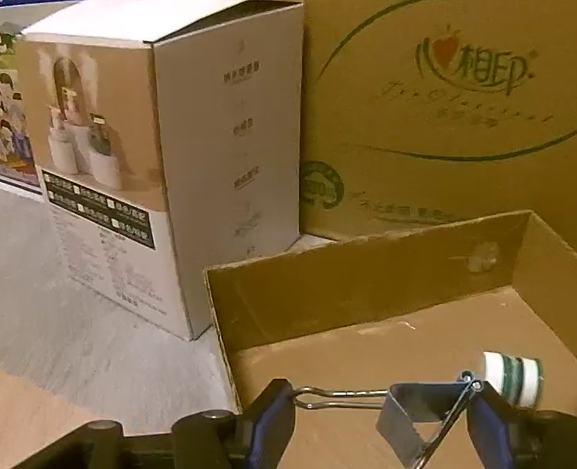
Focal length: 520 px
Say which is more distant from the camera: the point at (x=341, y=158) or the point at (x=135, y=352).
point at (x=341, y=158)
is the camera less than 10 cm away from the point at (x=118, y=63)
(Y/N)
N
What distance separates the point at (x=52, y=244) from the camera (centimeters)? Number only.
40.3
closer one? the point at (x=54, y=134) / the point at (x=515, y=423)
point at (x=515, y=423)
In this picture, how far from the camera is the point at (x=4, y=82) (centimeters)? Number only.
41.7
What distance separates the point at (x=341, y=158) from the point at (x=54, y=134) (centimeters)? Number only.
19.3
